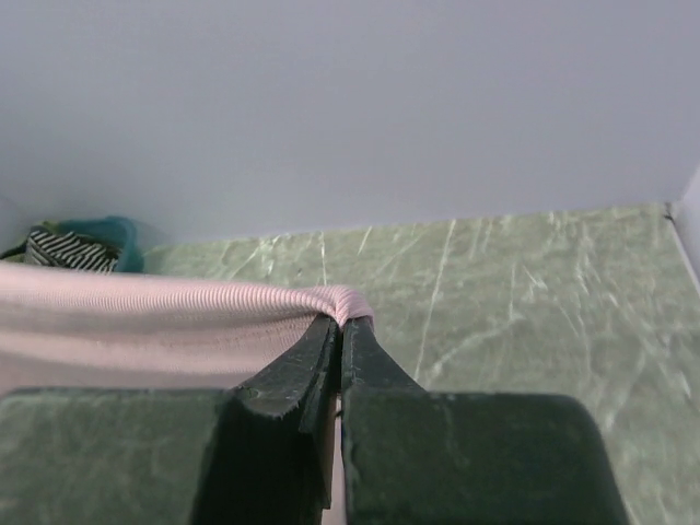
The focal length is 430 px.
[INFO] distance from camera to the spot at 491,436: 0.032 metres
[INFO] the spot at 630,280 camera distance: 0.630 metres
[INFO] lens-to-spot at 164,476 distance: 0.030 metres
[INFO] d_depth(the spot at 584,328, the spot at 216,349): 0.412 metres
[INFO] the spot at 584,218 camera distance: 0.704 metres
